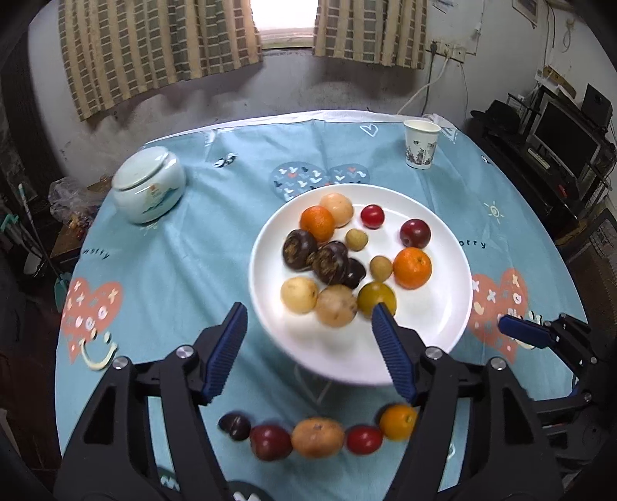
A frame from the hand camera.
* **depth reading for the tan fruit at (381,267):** 24.6 centimetres
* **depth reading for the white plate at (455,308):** 22.0 centimetres
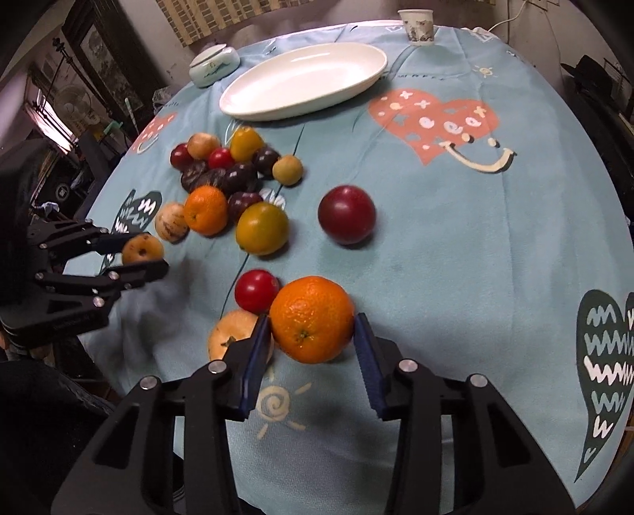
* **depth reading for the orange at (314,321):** 10.8 centimetres
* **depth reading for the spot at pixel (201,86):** 45.4 centimetres
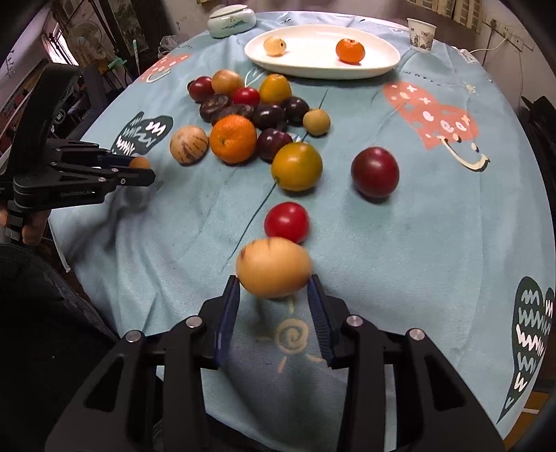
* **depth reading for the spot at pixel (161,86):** 30.8 centimetres
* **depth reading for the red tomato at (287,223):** 14.0 centimetres
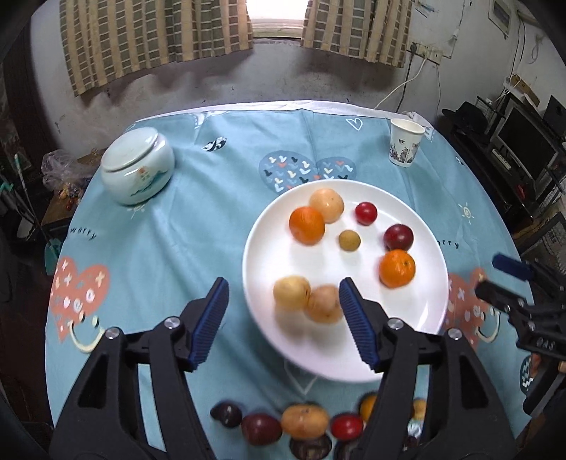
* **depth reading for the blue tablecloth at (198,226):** 27.6 centimetres
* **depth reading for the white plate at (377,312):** 8.2 centimetres
